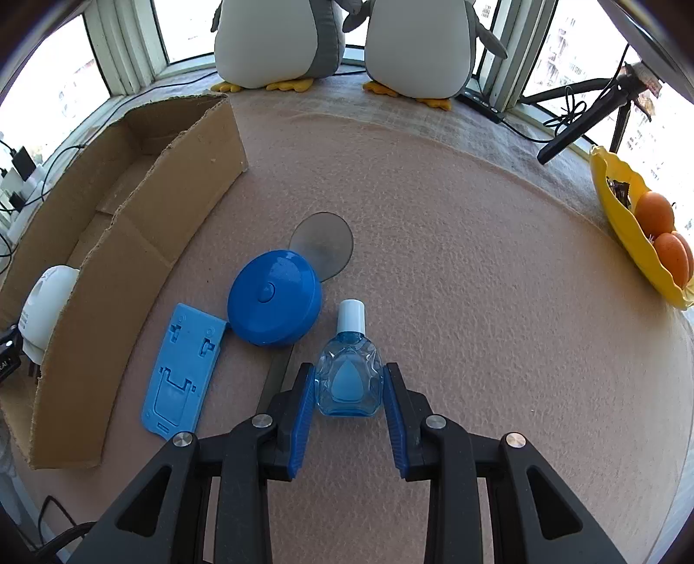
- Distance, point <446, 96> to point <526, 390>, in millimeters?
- 298 mm
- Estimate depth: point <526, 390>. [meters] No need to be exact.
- 0.12 m
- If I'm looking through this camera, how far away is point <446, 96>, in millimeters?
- 221 mm
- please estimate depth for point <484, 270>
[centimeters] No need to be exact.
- 15 cm
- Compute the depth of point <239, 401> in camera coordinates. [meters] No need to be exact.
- 0.12 m
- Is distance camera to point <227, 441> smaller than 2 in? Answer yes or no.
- no
